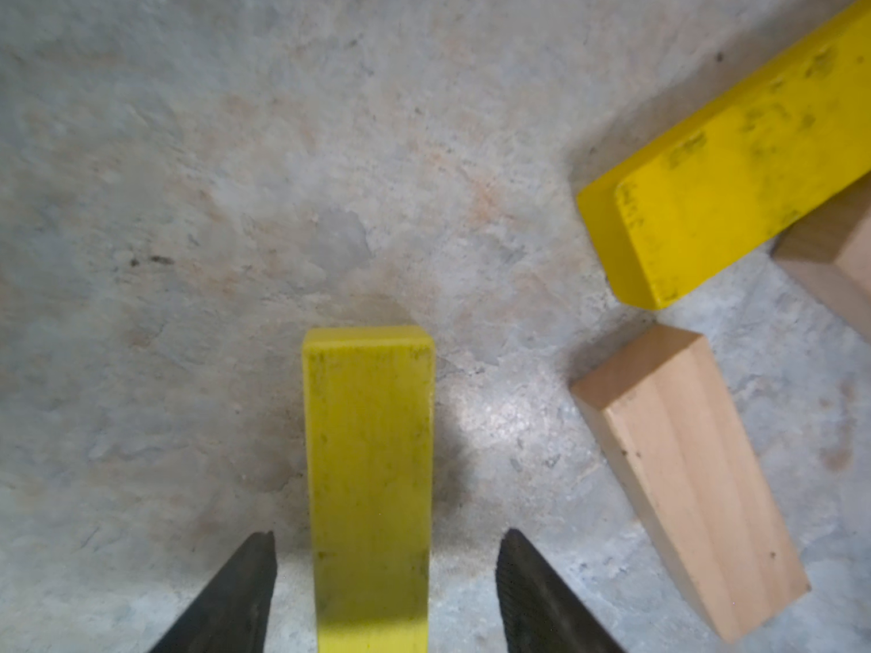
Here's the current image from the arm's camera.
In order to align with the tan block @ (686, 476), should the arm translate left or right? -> Right
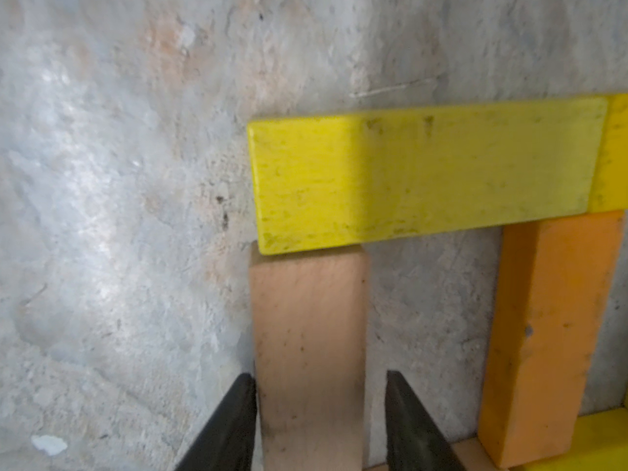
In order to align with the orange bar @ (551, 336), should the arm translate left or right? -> Right
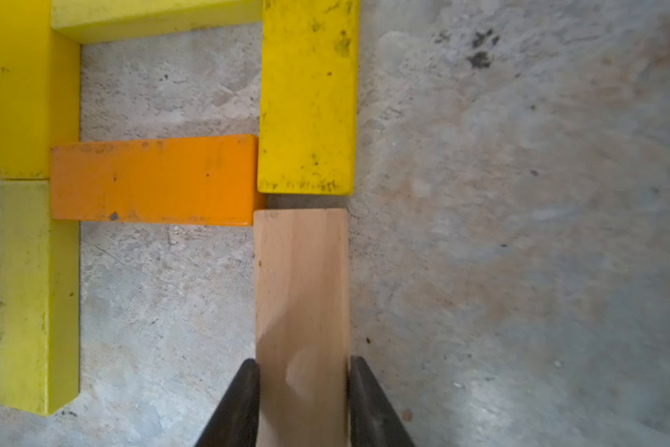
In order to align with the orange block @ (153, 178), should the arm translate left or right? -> Left
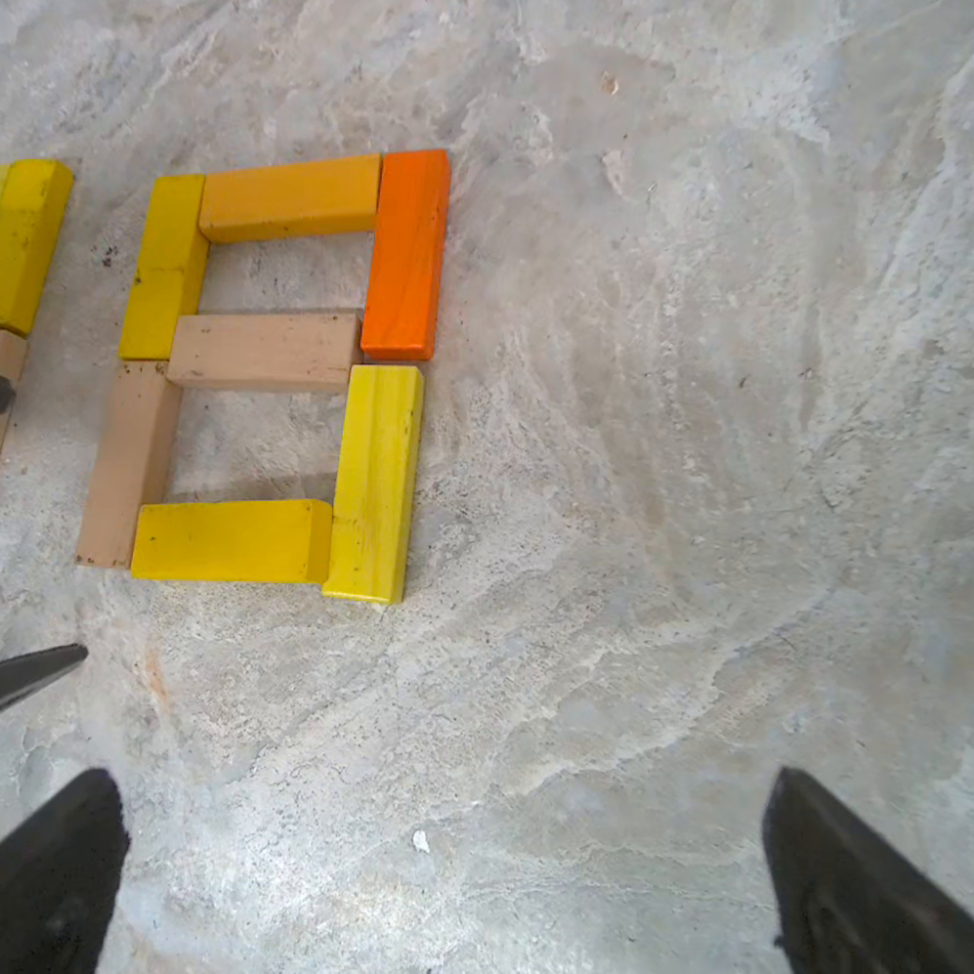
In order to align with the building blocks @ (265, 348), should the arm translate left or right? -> Left
